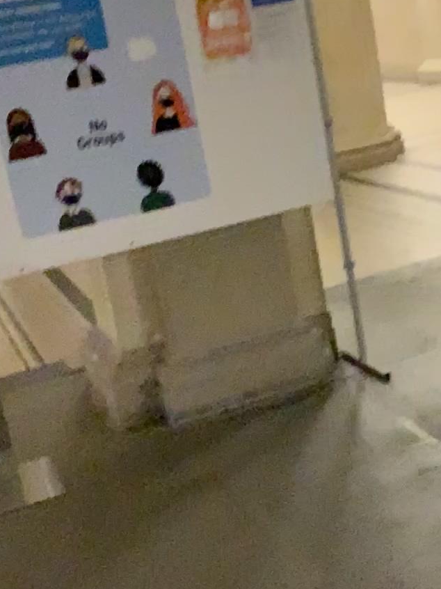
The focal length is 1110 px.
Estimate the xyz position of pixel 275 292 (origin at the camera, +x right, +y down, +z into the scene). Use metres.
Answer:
(0.23, -0.01, 4.56)

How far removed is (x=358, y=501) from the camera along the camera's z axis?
11.5 feet

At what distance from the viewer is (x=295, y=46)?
4326mm

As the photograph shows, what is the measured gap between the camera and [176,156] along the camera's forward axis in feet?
13.9

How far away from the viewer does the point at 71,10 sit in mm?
4000

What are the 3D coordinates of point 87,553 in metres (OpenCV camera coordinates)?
(-0.41, 0.81, 3.50)

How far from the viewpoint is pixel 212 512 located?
3635 millimetres

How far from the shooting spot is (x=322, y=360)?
15.2 ft

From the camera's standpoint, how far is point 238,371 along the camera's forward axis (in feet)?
14.8

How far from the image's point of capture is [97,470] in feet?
13.7

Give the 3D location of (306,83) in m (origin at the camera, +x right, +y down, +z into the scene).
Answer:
(0.34, -0.84, 4.38)

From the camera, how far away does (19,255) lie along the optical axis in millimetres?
4094
